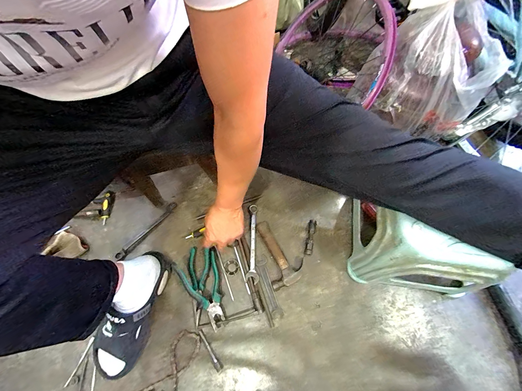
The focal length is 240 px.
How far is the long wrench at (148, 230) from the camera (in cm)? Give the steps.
Edges: (117, 260), (175, 202)
Actual span across the view ≈ 23.2 cm
Span in the image = √((175 − 117)² + (260 − 202)²) = 82 px
Distance from the camera = focal length × actual span ÷ span in the image = 240 × 23.2 ÷ 82 = 67.9 cm
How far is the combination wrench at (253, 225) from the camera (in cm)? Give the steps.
Edges: (254, 204), (254, 283)
Actual span across the view ≈ 21.5 cm
Span in the image = 283 − 204 = 79 px
Distance from the camera = focal length × actual span ÷ span in the image = 240 × 21.5 ÷ 79 = 65.3 cm
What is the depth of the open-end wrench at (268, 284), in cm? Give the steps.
Edges: (257, 258), (277, 320)
Actual span across the view ≈ 16.5 cm
Span in the image = √((277 − 257)² + (320 − 258)²) = 65 px
Distance from the camera = focal length × actual span ÷ span in the image = 240 × 16.5 ÷ 65 = 60.9 cm
